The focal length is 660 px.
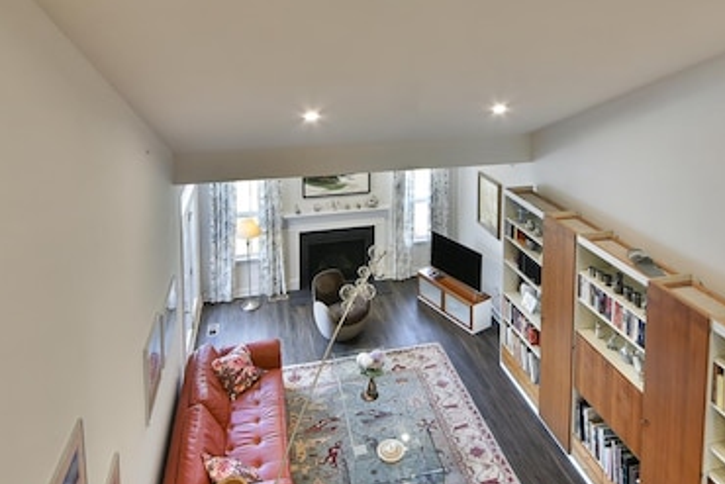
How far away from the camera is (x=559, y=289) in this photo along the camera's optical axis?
5.50 meters

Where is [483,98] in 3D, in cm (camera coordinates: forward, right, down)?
(440, 81, -95)

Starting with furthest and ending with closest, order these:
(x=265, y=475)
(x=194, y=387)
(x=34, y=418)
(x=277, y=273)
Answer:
1. (x=277, y=273)
2. (x=194, y=387)
3. (x=265, y=475)
4. (x=34, y=418)

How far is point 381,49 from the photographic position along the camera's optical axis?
122 inches

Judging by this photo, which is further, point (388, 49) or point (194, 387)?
point (194, 387)

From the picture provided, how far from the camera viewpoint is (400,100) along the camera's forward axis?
4218 mm

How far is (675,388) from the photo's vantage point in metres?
3.91

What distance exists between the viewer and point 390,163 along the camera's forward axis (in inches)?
242

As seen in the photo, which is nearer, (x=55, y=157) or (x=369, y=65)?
(x=55, y=157)

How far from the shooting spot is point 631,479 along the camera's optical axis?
4.58 m

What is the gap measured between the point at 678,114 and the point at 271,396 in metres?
4.16

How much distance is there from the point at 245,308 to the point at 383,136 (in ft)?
15.1

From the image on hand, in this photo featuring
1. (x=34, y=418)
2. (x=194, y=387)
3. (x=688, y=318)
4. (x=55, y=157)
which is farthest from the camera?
(x=194, y=387)

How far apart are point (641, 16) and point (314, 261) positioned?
7392mm

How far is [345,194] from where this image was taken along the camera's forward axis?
9865mm

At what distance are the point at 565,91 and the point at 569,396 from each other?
2.63 m

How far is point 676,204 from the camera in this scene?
170 inches

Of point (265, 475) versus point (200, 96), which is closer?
point (200, 96)

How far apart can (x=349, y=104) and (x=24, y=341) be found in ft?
8.53

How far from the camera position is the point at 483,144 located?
6.32 m

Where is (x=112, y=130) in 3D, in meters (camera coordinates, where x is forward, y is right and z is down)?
(3.52, -1.29, -0.57)

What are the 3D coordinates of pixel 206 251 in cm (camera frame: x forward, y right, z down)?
(957, -221, 15)

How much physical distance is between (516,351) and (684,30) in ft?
14.1
